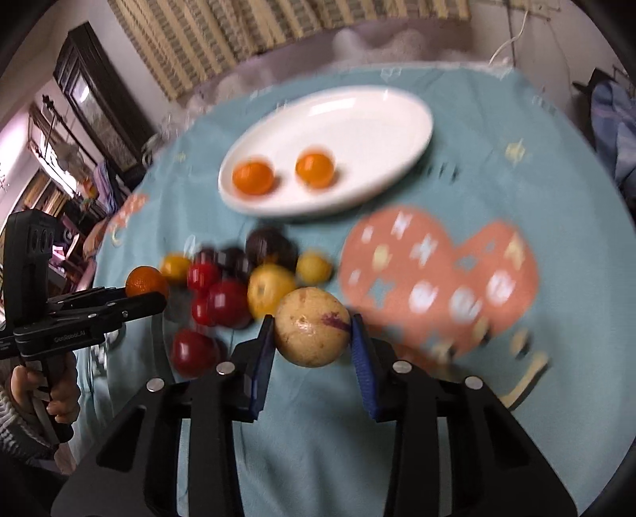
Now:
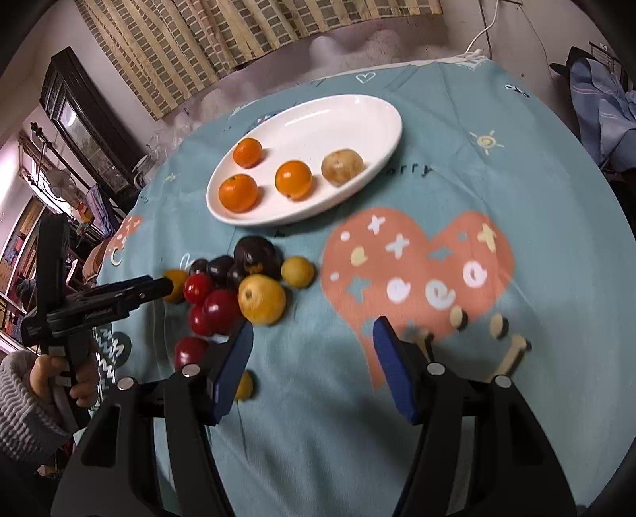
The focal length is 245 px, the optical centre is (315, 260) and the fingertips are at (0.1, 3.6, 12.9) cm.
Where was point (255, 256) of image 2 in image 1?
[270, 245]
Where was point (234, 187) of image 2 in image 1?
[249, 172]
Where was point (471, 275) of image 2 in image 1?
[497, 288]
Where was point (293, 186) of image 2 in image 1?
[313, 176]
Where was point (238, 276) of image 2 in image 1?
[249, 265]
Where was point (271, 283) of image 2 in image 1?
[286, 278]
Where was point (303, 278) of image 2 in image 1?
[320, 274]
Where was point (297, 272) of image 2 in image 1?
[314, 268]
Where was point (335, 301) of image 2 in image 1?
[354, 303]
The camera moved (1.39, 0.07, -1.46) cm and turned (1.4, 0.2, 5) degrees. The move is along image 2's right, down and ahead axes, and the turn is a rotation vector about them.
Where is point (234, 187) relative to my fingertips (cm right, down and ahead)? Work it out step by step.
Match in image 1: (249, 172)
Lens distortion: small
Corrected for the turn = (249, 172) rotated by (-1.4, -0.2, -5) degrees = (242, 185)
Parallax in x = 242 - 234 = 8 px, too small to triangulate
Depth ≈ 24.7 cm
Right of the camera ≈ -8.7 cm
Down from the camera ≈ -7.8 cm
From the fingertips = (right, down, depth) - fingertips = (-8.7, -7.8, 24.7) - (0.1, 3.6, 12.9) = (-8.8, -11.4, 11.8) cm
Would closing now pinch that exact spot? no
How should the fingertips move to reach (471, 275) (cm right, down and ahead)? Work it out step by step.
Match in image 1: (497, 288)
Lens distortion: too large to triangulate
Depth ≈ 14.0 cm
Right of the camera ≈ 10.5 cm
Down from the camera ≈ 1.0 cm
From the fingertips = (right, down, depth) - fingertips = (10.5, 1.0, 14.0) - (0.1, 3.6, 12.9) = (10.4, -2.6, 1.1) cm
Would closing now pinch that exact spot? no
